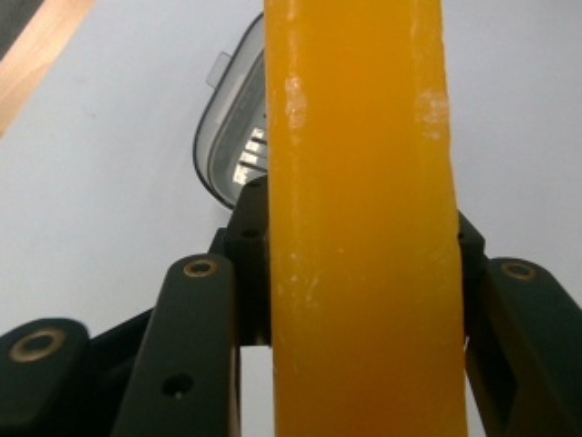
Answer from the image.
How far off is the spot at x=253, y=325 from whoever took this picture?
Answer:
Measured from the camera, the spot at x=253, y=325 is 84 mm away.
For this image, is the soap bar at x=361, y=219 less than 28 mm away from the camera? Reply YES or NO.
Answer:
NO.
What depth does the camera see the spot at x=235, y=108 at?
Answer:
The scene depth at the spot at x=235, y=108 is 215 mm.
Distance of the dish at x=230, y=137 from the lens?
Answer:
The dish at x=230, y=137 has a depth from the camera of 224 mm.
Compute the depth of the spot at x=353, y=246 in camera coordinates.
Answer:
The spot at x=353, y=246 sits 69 mm from the camera.
From where this photo was taken, how far away is the spot at x=15, y=221?
Answer:
The spot at x=15, y=221 sits 281 mm from the camera.
From the spot at x=253, y=325, how far is the spot at x=15, y=221?
Answer:
The actual distance between the spot at x=253, y=325 and the spot at x=15, y=221 is close to 269 mm.
How far is the soap bar at x=361, y=219 located from the dish at x=230, y=137?
Answer:
Measured point to point, the soap bar at x=361, y=219 and the dish at x=230, y=137 are 167 mm apart.
